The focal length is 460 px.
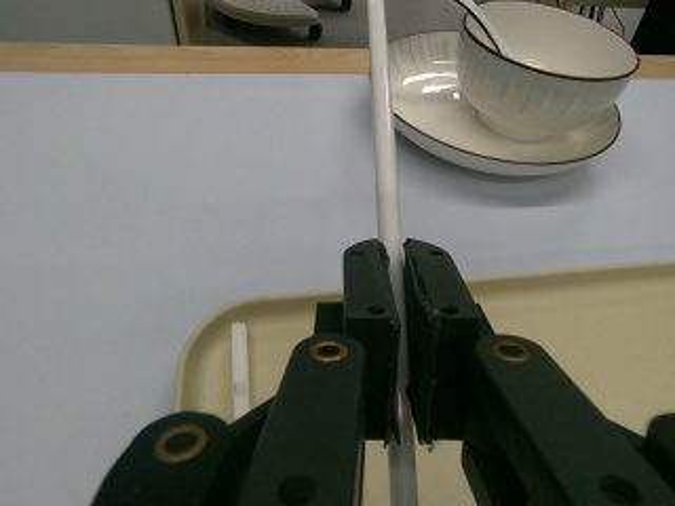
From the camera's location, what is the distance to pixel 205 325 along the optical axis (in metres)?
0.195

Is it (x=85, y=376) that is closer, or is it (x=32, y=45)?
(x=85, y=376)

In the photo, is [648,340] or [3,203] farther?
[3,203]

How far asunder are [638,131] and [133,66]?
0.427 metres

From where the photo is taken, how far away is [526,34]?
327 millimetres

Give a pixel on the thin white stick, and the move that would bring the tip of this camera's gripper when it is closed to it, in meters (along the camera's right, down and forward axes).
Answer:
(384, 159), offset (0.001, -0.034, 0.019)

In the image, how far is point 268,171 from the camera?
0.287 meters

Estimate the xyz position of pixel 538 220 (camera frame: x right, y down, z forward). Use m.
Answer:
(0.124, -0.020, 0.277)

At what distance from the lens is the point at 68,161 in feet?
0.910

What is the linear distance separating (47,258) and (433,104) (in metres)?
0.271

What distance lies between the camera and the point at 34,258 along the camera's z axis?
0.227 m

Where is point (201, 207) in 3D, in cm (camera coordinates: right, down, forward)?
(-7.7, -2.6, 26.0)

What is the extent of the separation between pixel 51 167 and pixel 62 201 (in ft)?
0.109

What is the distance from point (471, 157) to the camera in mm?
267

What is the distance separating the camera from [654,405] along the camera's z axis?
19.8 centimetres

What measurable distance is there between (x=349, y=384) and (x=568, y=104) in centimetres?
26.6

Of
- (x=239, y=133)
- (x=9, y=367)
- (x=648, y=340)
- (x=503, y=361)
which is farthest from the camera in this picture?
(x=239, y=133)

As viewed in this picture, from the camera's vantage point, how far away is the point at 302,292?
8.28 inches
